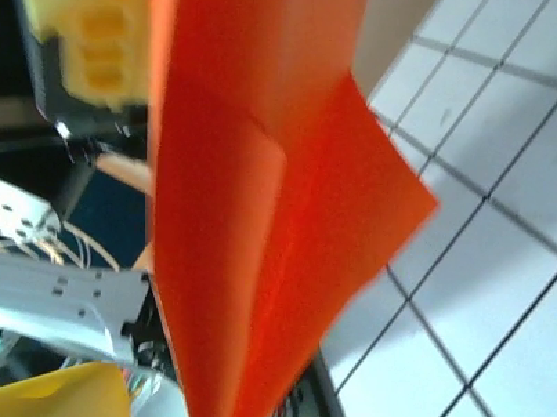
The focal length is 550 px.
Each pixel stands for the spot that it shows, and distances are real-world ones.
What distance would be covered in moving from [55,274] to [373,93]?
41.0cm

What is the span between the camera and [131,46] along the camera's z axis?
0.470 ft

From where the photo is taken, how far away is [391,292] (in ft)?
1.456

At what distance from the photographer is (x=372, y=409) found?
397 millimetres

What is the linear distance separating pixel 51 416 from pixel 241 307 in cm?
4.7

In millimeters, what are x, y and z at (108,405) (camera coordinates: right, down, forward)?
(-27, 32, 94)

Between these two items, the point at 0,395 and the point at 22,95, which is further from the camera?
the point at 22,95

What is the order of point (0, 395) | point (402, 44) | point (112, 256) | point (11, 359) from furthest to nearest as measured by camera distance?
point (11, 359), point (112, 256), point (402, 44), point (0, 395)

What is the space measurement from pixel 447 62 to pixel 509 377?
34.6 centimetres

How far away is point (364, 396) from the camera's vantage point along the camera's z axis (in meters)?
0.413

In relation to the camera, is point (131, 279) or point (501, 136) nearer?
point (501, 136)

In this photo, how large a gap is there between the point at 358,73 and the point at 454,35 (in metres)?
0.173

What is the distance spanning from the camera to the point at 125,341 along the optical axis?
0.433m

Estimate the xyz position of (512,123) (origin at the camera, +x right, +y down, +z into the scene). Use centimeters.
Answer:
(18.4, -6.7, 40.9)

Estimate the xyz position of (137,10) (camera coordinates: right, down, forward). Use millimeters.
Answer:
(-33, -48, 133)

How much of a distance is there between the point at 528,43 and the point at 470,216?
0.543 ft

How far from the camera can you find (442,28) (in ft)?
1.926

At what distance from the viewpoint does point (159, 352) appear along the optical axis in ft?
1.446

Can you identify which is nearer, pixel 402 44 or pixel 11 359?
pixel 402 44

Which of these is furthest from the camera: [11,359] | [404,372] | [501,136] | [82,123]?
[11,359]

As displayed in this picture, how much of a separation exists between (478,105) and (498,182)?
98mm

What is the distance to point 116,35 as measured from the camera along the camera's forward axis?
5.46 inches

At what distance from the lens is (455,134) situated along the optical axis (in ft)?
1.543
